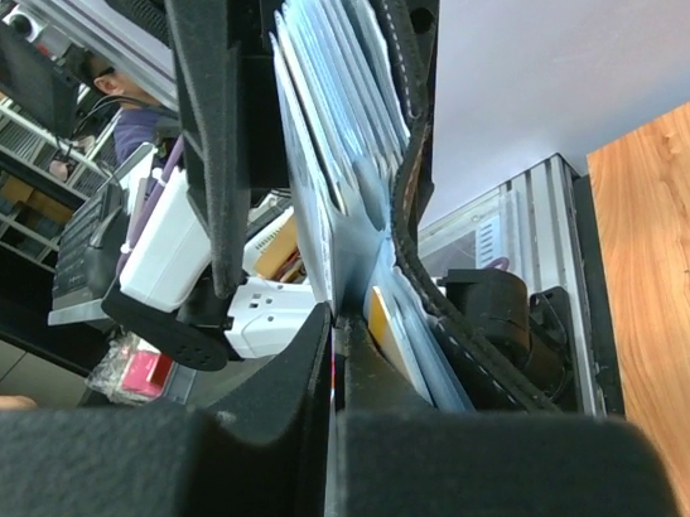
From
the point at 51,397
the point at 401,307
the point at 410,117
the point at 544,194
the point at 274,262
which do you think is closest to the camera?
the point at 401,307

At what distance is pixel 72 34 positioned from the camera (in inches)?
25.41

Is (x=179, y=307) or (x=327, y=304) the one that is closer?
(x=327, y=304)

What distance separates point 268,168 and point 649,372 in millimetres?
399

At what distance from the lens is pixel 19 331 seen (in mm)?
3697

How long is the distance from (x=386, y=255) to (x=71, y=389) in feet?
14.205

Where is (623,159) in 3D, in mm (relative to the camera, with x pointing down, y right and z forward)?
(-111, 312, 591)

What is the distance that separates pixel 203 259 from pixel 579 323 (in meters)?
0.359

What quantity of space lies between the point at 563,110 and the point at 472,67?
0.124m

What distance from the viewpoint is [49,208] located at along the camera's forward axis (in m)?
4.173

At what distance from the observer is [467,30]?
1.913 ft

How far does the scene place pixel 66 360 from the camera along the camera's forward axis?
3.805 meters

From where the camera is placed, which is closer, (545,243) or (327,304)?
(327,304)

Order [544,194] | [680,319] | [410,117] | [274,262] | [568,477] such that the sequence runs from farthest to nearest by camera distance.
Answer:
[274,262], [544,194], [680,319], [410,117], [568,477]

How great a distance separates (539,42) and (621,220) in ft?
0.695

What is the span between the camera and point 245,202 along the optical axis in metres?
0.160

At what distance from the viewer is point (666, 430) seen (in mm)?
409

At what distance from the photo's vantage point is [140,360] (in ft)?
11.297

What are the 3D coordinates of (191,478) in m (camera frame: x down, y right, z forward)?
(0.014, -0.010, 0.034)

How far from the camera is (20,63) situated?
0.569 metres

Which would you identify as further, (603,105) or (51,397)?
(51,397)

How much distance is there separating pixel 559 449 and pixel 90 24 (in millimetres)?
742

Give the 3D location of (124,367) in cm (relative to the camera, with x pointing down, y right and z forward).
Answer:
(68.9, -139.2, 347.9)
